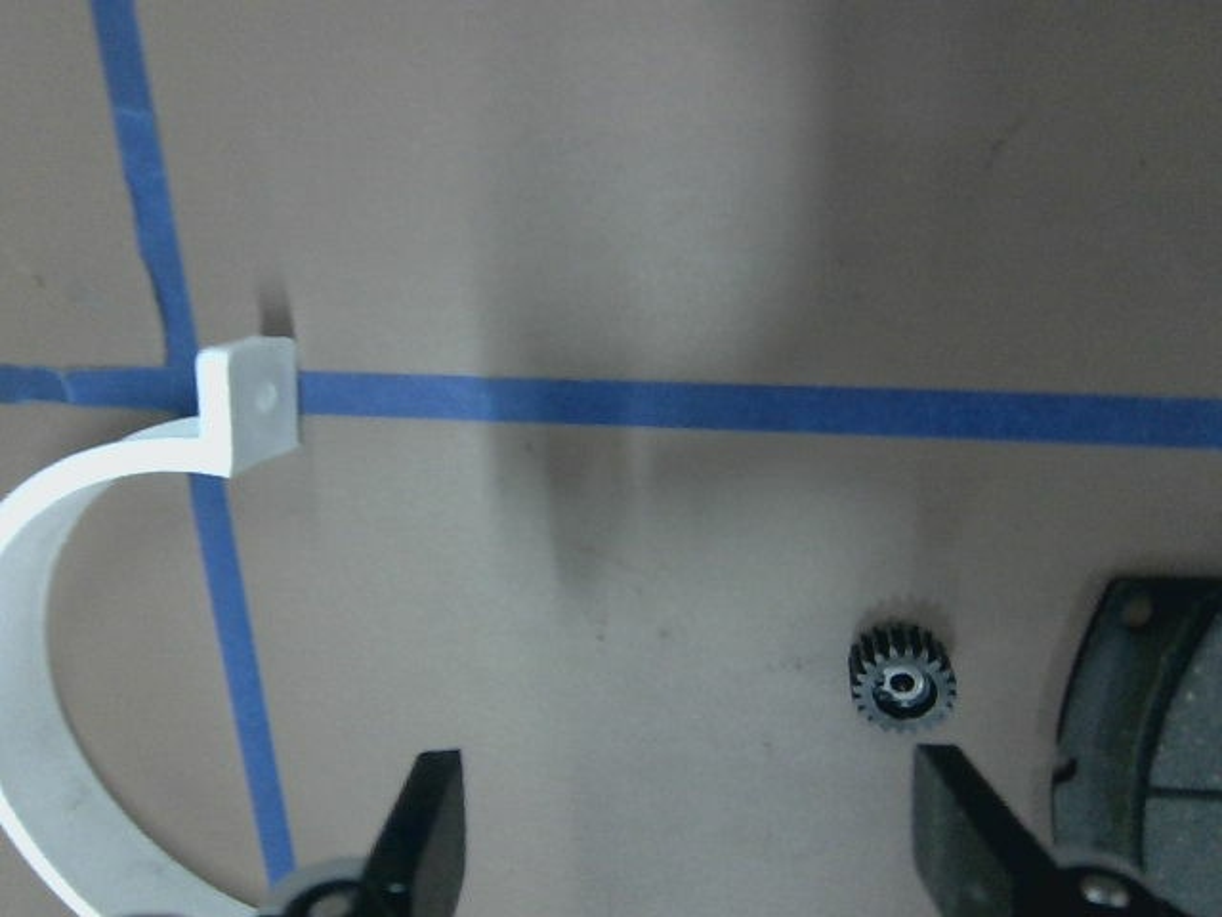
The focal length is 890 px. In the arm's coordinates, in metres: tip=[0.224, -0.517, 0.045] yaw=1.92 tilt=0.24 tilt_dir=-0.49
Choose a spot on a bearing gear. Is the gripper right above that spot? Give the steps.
Bearing gear: at (902, 677)
Spot straight below the gripper: (705, 663)
Gap right in the picture: about 0.042 m
Gap up in the picture: about 0.003 m
Picture right, in the arm's axes = (cos(yaw), sin(yaw)) = (cos(1.92), sin(1.92)) = (-0.342, 0.940)
Picture up, in the arm's axes = (-sin(yaw), cos(yaw)) = (-0.940, -0.342)
Move = gap right * picture right + gap up * picture up = 0.042 * (-0.342, 0.940) + 0.003 * (-0.940, -0.342) = (-0.017, 0.038) m
New position = tip + move = (0.224, -0.517) + (-0.017, 0.038) = (0.207, -0.479) m
Distance to move = sqrt((-0.017)^2 + 0.038^2) = 0.042 m
Lined up (within 0.02 m)? 0.042 >= 0.02, so no
